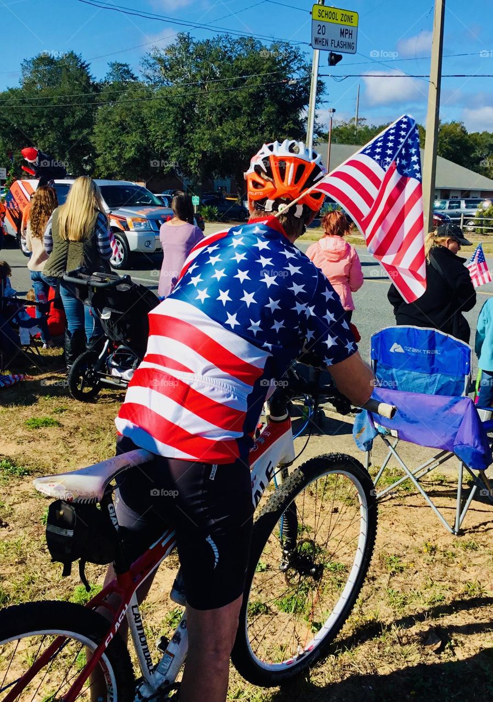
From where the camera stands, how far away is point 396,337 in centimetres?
437

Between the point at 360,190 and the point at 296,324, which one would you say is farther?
the point at 360,190

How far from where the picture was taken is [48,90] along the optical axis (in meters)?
54.9

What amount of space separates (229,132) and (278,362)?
133 ft

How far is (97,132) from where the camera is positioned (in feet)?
153

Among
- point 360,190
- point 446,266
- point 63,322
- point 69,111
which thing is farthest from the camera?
point 69,111

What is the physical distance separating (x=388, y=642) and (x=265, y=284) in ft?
6.73

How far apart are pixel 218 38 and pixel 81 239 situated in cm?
4096

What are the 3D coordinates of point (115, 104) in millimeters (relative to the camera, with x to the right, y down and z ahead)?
(-10086, -19009, 46000)

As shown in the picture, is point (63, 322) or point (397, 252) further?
point (63, 322)

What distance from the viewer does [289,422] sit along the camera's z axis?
2553mm

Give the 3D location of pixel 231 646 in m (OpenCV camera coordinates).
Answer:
(-0.05, 1.00, 2.01)

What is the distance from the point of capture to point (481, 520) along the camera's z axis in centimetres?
404

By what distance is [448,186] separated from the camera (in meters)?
64.1

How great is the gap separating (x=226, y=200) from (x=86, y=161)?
2215 cm

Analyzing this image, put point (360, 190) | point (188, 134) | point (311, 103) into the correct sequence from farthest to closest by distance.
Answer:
point (188, 134)
point (311, 103)
point (360, 190)

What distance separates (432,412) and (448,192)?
70503mm

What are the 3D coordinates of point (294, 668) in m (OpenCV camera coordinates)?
(0.21, 1.42, 2.67)

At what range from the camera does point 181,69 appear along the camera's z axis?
141 feet

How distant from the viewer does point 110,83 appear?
63.3 meters

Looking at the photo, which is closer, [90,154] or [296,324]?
[296,324]

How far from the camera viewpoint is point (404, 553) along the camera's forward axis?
142 inches

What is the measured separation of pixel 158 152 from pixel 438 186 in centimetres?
3346
